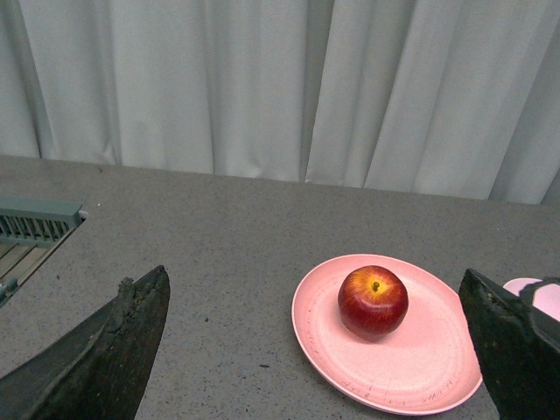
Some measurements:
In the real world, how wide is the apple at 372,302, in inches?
3

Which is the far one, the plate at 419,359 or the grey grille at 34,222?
grey grille

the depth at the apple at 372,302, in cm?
38

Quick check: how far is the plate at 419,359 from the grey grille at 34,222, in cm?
67

